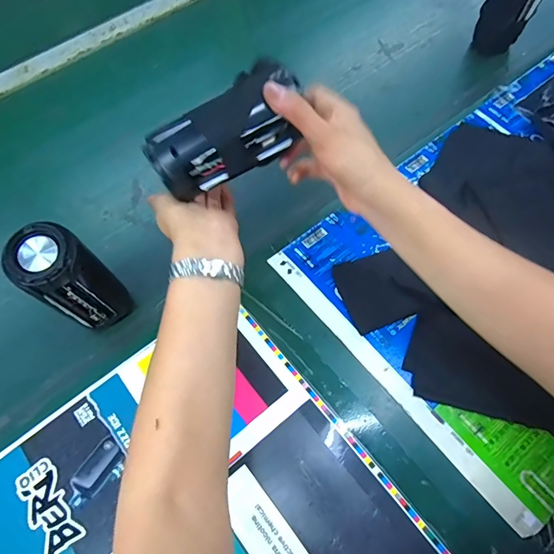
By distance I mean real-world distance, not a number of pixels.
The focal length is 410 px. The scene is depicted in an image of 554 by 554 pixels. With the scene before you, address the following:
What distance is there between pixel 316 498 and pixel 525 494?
19.0 centimetres

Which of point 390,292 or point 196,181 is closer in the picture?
point 196,181

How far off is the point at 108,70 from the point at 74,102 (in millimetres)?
80

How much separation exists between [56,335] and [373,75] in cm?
57.3

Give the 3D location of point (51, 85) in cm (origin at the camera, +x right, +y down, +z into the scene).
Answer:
(-35.3, -29.9, 65.6)

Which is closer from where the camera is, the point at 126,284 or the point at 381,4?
the point at 126,284

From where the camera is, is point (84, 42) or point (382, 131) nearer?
point (382, 131)

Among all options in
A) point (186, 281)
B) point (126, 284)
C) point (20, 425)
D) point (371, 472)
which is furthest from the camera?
point (126, 284)

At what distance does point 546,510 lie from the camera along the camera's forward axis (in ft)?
1.158

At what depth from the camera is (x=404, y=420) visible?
39.7 cm

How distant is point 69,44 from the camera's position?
69.0 centimetres

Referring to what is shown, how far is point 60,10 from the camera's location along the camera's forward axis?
977mm

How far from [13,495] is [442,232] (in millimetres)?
458

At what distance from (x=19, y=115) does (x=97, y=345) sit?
402 millimetres

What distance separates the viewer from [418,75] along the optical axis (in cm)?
62.9

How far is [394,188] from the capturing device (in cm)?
33.8

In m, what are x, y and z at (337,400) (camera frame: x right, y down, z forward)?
(0.062, 0.126, 0.409)

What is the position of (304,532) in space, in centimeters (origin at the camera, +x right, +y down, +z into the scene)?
(2.4, 22.9, 35.9)

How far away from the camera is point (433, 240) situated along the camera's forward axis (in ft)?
1.117

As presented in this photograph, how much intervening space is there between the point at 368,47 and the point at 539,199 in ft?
1.256

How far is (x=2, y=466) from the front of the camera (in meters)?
0.402

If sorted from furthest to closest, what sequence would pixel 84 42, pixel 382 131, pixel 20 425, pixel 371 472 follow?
pixel 84 42, pixel 382 131, pixel 20 425, pixel 371 472

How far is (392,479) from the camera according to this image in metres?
0.373
